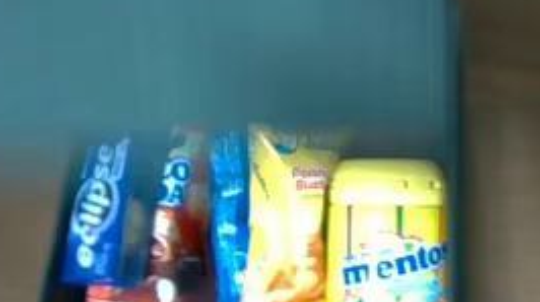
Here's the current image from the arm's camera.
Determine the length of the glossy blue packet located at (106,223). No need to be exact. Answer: Roughly 71 mm.
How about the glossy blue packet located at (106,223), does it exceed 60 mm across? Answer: nope
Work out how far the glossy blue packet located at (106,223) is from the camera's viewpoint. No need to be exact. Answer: Looks like 331 mm.
